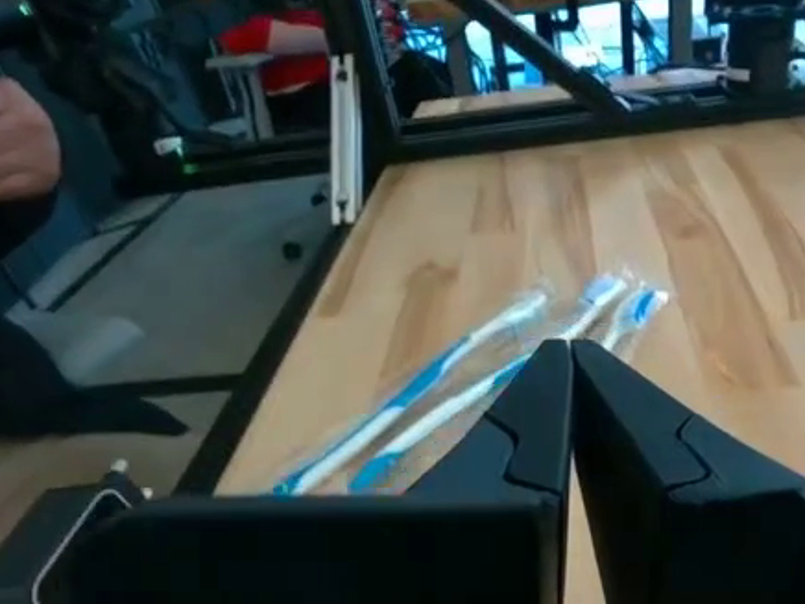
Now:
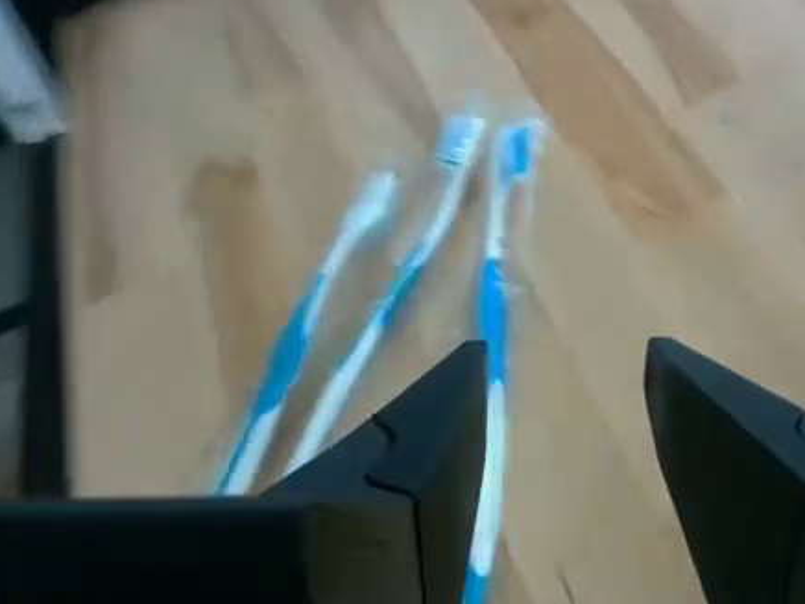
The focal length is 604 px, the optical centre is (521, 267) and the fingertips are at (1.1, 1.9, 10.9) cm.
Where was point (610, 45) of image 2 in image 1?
[746, 265]
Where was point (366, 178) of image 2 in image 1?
[527, 293]
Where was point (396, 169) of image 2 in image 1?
[549, 293]
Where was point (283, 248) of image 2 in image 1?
[453, 321]
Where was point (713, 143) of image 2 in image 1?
[803, 350]
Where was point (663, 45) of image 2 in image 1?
[790, 278]
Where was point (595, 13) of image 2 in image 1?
[743, 244]
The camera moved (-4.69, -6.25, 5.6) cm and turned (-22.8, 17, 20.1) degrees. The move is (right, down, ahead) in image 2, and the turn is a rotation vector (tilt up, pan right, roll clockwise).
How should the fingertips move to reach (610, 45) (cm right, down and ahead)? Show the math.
Match in image 1: (746, 265)
Lens distortion: small
Corrected for the turn = (746, 265) rotated by (22.8, -17, -20.1) degrees = (513, -30)
Disparity in x = 513 − 610 = -97 px
Pixels from centre = 513 − 521 = -8 px
Depth = (focal length × move right − pixels from centre × move ahead) ÷ disparity = (604 × (-4.69) − (-8) × 5.6) ÷ (-97) = (-2832.76 − (-44.8)) ÷ (-97) = -2787.96 ÷ (-97) = 28.7 cm
Right of the camera = (x − centre x) × depth ÷ focal length = (610 − 521) × 28.7 ÷ 604 = 4.2 cm
Down from the camera = (y − centre y) × depth ÷ focal length = (45 − 267) × 28.7 ÷ 604 = -10.5 cm
From the fingertips = (right, down, depth) − fingertips = (4.2, -10.5, 28.7) − (1.1, 1.9, 10.9) = (3.1, -12.4, 17.8) cm
Between the fingers? no
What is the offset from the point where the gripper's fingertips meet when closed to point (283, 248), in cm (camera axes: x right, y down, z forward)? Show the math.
Match in image 1: (453, 321)
Lens distortion: small
Corrected for the turn = (453, 321) rotated by (22.8, -17, -20.1) degrees = (235, 130)
Disparity in y = 130 − 248 = -118 px
Pixels from centre = 130 − 267 = -137 px
Depth = (focal length × move down − pixels from centre × move ahead) ÷ disparity = (604 × (-6.25) − (-137) × 5.6) ÷ (-118) = (-3775 − (-767.2)) ÷ (-118) = -3007.8 ÷ (-118) = 25.5 cm
Right of the camera = (x − centre x) × depth ÷ focal length = (283 − 521) × 25.5 ÷ 604 = -10.0 cm
Down from the camera = (y − centre y) × depth ÷ focal length = (248 − 267) × 25.5 ÷ 604 = -0.8 cm
From the fingertips = (right, down, depth) − fingertips = (-10.0, -0.8, 25.5) − (1.1, 1.9, 10.9) = (-11.1, -2.7, 14.6) cm
Between the fingers? no
